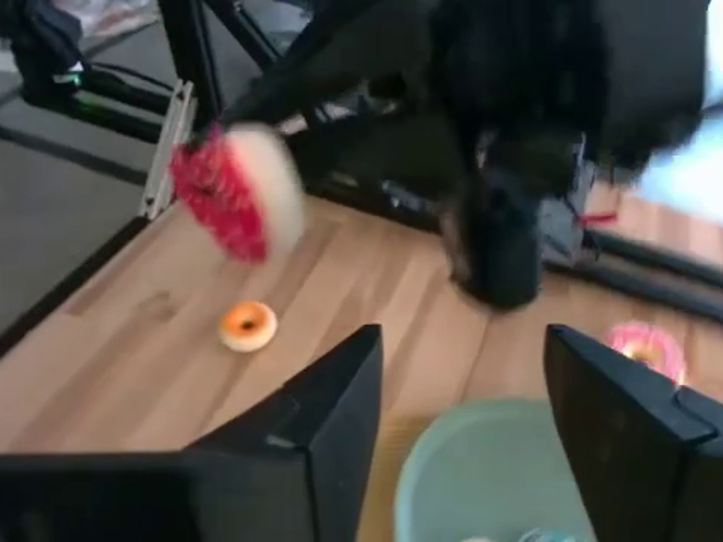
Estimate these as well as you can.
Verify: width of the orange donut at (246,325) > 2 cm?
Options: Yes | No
Yes
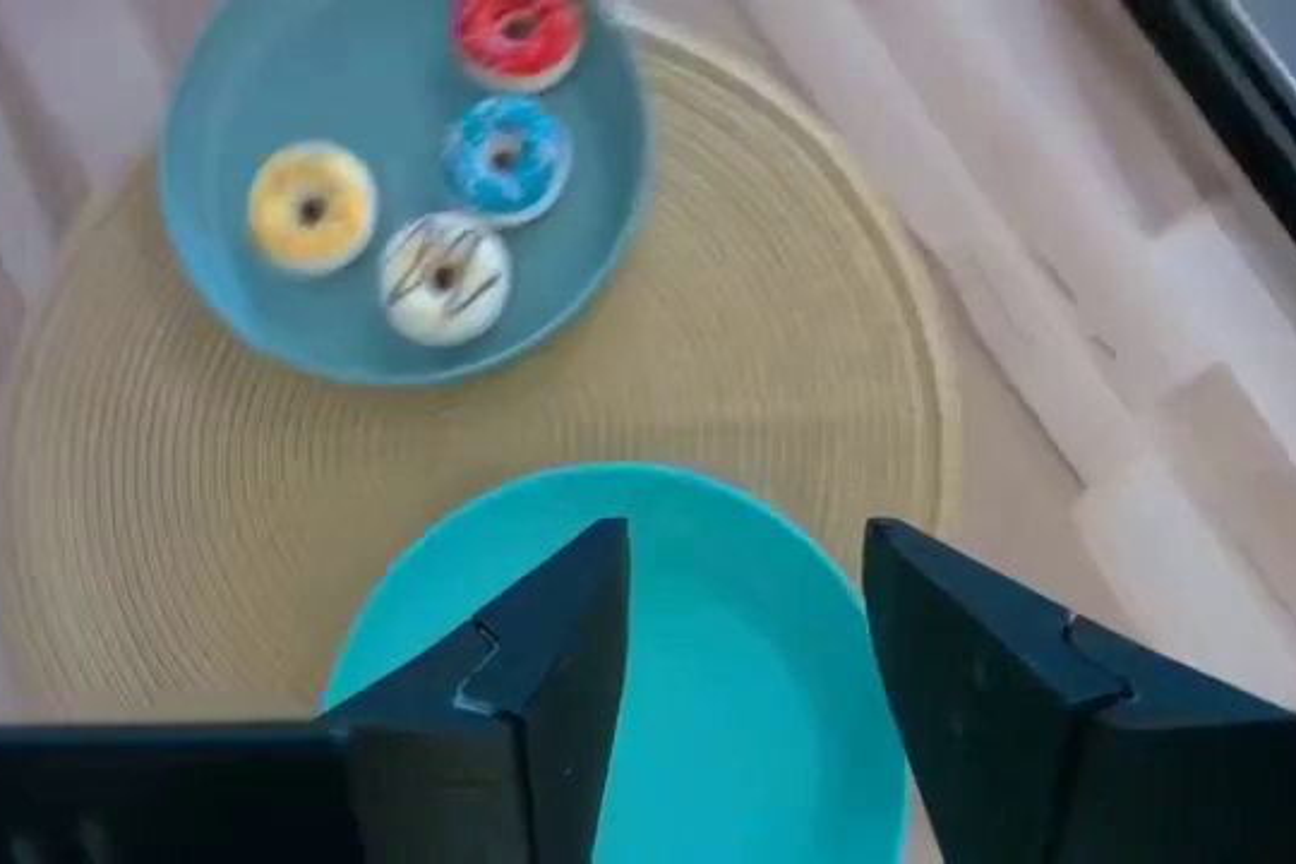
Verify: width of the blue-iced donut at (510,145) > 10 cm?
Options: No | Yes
No
